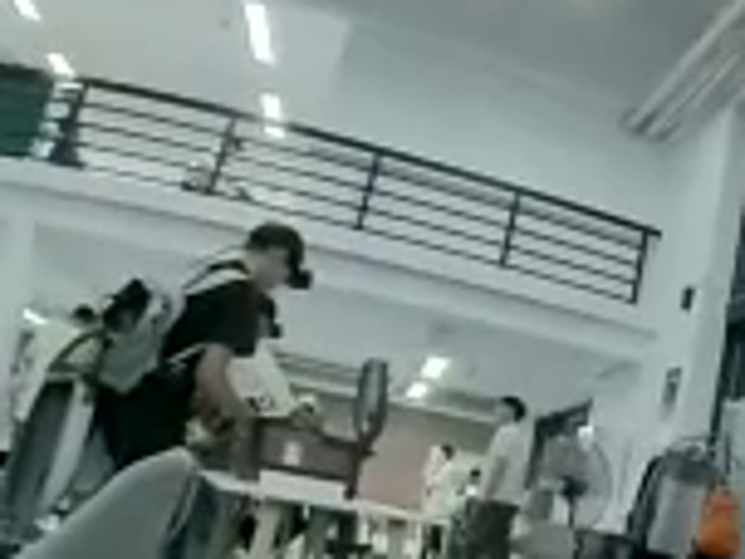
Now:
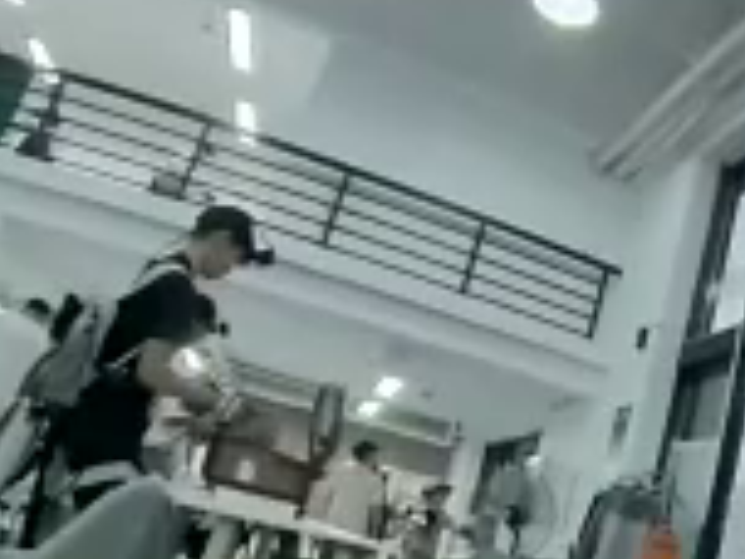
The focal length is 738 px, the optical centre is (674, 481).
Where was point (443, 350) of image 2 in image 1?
[486, 326]
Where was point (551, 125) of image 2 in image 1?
[578, 90]
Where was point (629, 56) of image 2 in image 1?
[653, 12]
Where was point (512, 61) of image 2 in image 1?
[534, 28]
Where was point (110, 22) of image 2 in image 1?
[126, 26]
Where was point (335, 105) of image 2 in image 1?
[359, 88]
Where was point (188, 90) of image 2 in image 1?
[212, 86]
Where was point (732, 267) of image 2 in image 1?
out of view
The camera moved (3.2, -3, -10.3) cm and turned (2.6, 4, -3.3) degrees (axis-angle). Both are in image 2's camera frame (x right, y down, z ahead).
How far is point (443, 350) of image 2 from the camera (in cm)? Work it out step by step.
Same point in image 1: (486, 326)
Lens distortion: small
Without the rotation = (486, 326) rotated by (-2.6, -4, 3.3) degrees = (440, 346)
Parallax in y = 346 - 350 = -4 px, too small to triangulate
Depth by eye ≈ 614.7 cm
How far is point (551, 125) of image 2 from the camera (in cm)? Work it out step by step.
Same point in image 1: (578, 90)
Lens distortion: too large to triangulate
Depth by eye ≈ 660.6 cm
